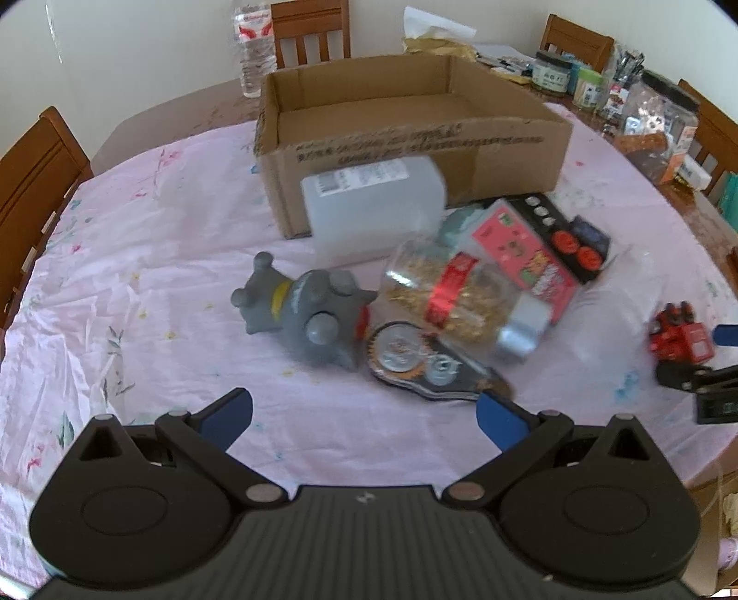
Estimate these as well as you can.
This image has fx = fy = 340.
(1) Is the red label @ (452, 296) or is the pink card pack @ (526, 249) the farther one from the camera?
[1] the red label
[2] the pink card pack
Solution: 2
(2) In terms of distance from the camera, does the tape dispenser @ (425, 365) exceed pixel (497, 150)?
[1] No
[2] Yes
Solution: 1
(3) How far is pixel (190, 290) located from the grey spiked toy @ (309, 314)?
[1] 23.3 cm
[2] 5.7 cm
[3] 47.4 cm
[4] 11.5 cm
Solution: 4
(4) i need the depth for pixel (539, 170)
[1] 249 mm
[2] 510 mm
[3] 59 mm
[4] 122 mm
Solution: 1
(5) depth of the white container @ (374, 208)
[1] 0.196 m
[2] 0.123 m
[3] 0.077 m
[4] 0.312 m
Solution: 1
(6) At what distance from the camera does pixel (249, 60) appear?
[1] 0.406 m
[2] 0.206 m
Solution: 1
